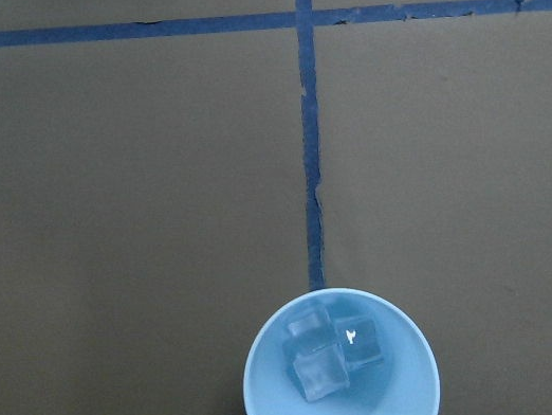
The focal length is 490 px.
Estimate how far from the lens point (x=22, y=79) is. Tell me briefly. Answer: Point (x=22, y=79) sits about 29.6 cm away.
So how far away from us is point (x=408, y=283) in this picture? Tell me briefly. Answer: Close to 27.6 cm.
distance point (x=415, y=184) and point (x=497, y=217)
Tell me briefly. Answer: Straight line: 5.0 cm.
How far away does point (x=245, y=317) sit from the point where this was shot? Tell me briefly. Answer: About 28.0 cm.
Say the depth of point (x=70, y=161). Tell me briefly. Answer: Roughly 29.1 cm from the viewpoint.
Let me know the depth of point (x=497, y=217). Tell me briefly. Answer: It's about 27.5 cm away.
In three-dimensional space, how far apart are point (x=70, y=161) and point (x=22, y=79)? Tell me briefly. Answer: The distance is about 5.9 cm.
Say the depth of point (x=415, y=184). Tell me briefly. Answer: It's 27.9 cm away.
